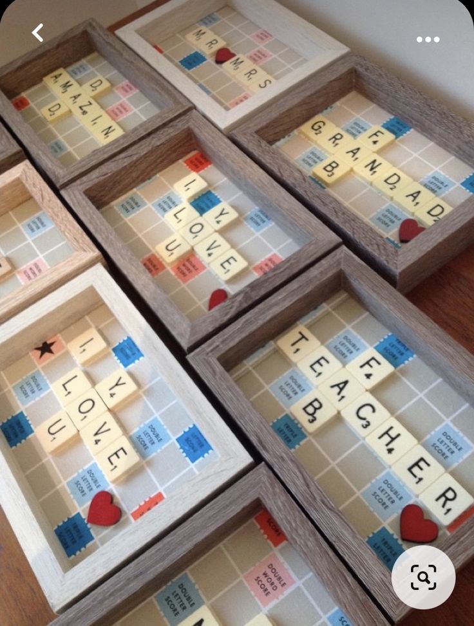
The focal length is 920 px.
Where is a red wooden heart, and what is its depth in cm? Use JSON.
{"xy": [417, 525], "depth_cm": 40.1}
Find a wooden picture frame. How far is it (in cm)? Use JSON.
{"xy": [238, 175], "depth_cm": 50.2}
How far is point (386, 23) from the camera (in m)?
0.524
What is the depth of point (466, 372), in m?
0.413
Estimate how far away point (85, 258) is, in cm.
48.1
